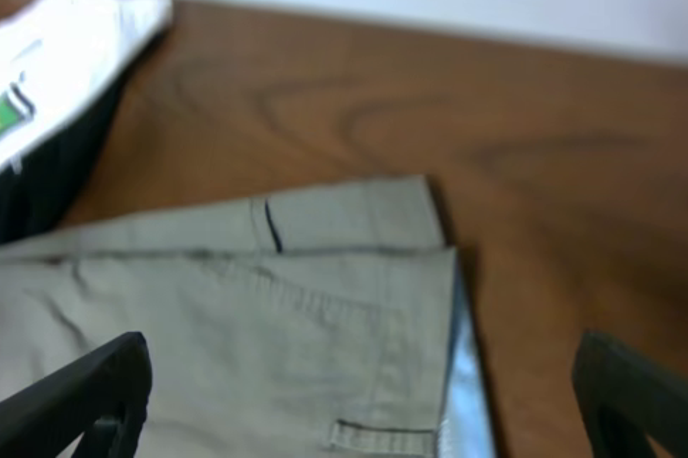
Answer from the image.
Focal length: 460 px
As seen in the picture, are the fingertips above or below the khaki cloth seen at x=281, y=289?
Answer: below
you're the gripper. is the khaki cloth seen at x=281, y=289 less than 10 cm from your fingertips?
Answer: no
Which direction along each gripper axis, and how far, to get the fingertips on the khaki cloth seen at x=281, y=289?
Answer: left by 4.9 cm, down by 10.0 cm and forward by 16.7 cm
